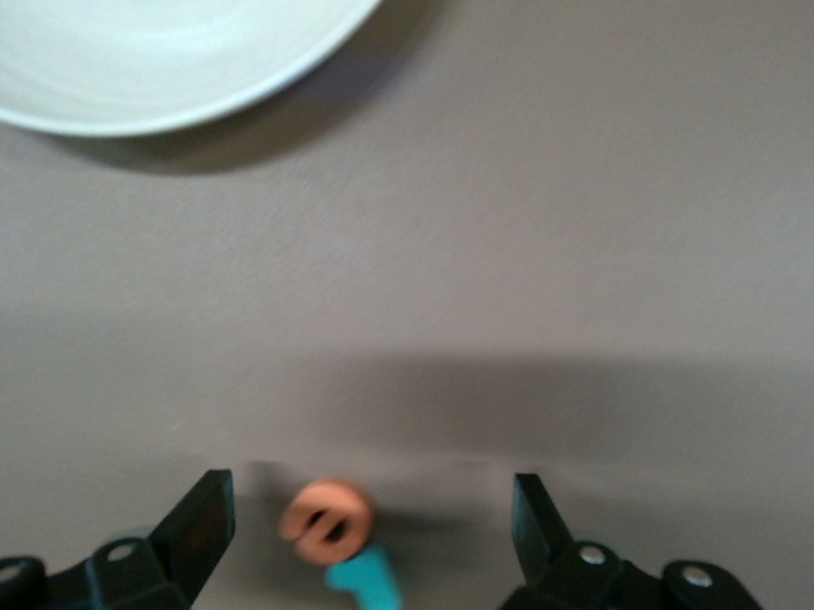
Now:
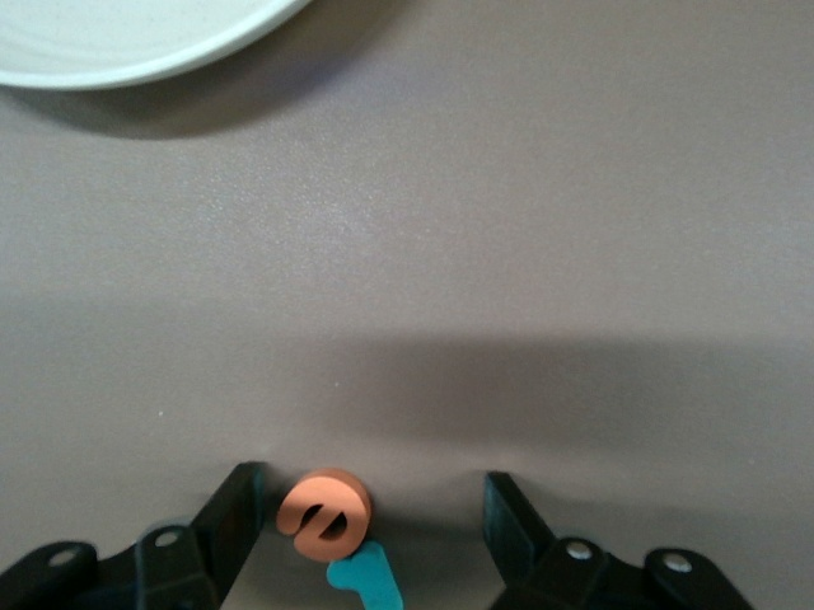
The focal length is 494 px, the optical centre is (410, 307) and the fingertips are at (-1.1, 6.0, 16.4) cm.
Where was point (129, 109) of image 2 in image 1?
[154, 149]
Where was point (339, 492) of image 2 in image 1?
[342, 499]
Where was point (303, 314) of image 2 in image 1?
[308, 335]
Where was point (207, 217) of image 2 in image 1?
[222, 248]
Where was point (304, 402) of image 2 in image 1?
[308, 416]
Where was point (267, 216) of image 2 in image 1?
[278, 247]
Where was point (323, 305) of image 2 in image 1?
[327, 327]
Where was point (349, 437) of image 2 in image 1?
[351, 449]
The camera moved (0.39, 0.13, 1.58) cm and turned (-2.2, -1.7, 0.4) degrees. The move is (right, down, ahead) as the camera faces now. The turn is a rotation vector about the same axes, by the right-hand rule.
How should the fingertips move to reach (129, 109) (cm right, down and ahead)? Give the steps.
In image 1: (154, 149)
Lens distortion: small
Corrected for the turn = (154, 149) rotated by (2.2, 1.7, -0.4) degrees = (168, 132)
Disparity in x = 168 − 129 = 39 px
Pixels from centre = 168 − 410 = -242 px
Depth = (focal length × move right − pixels from centre × move ahead) / disparity = (494 × 0.39 − (-242) × 1.58) / 39 = (192.66 − (-382.36)) / 39 = 575.02 / 39 = 14.7 cm
Right of the camera ≈ -8.5 cm
Down from the camera ≈ -6.0 cm
From the fingertips = (right, down, depth) − fingertips = (-8.5, -6.0, 14.7) − (-1.1, 6.0, 16.4) = (-7.4, -12.0, -1.7) cm
If I closed now, would that point be between the fingertips? no
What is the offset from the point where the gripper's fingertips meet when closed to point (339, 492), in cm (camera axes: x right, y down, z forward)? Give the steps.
In image 1: (342, 499)
Lens distortion: small
Corrected for the turn = (342, 499) rotated by (2.2, 1.7, -0.4) degrees = (359, 477)
Disparity in x = 359 − 339 = 20 px
Pixels from centre = 359 − 410 = -51 px
Depth = (focal length × move right − pixels from centre × move ahead) / disparity = (494 × 0.39 − (-51) × 1.58) / 20 = (192.66 − (-80.58)) / 20 = 273.24 / 20 = 13.7 cm
Right of the camera = (x − centre x) × depth / focal length = (339 − 410) × 13.7 / 494 = -2.0 cm
Down from the camera = (y − centre y) × depth / focal length = (492 − 307) × 13.7 / 494 = 5.1 cm
From the fingertips = (right, down, depth) − fingertips = (-2.0, 5.1, 13.7) − (-1.1, 6.0, 16.4) = (-0.9, -0.9, -2.7) cm
If I closed now, would that point be between the fingertips? maybe
